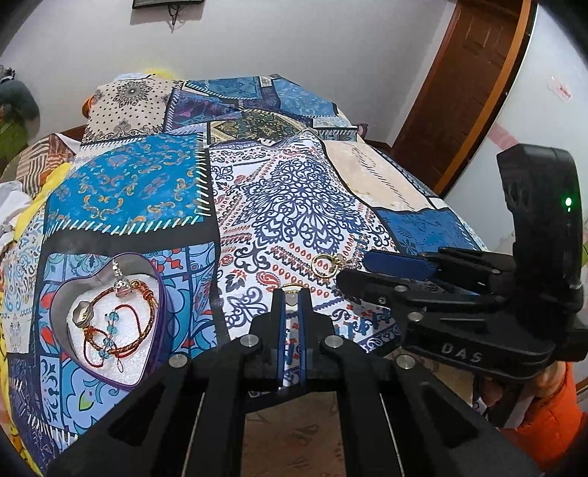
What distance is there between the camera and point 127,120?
0.38 m

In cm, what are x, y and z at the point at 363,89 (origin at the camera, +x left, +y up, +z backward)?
(-56.3, 121.1, -153.1)

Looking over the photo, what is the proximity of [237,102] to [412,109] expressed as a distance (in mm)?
1870

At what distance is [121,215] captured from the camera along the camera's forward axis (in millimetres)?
198

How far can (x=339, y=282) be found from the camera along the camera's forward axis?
15.6cm

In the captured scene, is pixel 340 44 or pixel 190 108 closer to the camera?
pixel 190 108

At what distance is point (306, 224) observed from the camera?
0.19 m

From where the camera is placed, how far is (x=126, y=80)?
38.1cm

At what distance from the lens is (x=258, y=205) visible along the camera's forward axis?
0.693ft

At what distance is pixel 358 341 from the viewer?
5.03 inches

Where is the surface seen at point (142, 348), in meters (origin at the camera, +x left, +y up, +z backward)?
(0.094, -0.069, -0.109)

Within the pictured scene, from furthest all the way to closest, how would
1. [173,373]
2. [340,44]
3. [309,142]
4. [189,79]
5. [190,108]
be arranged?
[340,44] → [189,79] → [190,108] → [309,142] → [173,373]

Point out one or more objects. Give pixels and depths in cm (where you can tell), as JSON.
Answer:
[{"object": "purple heart-shaped box", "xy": [108, 318], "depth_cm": 11.4}, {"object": "wooden door", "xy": [476, 81]}, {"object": "thin gold ring", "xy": [292, 286]}, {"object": "patterned bedspread", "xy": [304, 206], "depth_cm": 20.3}]

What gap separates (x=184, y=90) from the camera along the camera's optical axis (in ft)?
1.64

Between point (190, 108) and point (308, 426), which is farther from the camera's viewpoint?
point (190, 108)

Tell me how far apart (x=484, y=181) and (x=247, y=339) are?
4.304ft

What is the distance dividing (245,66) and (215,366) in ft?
5.10

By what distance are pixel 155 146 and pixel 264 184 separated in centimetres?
22.0
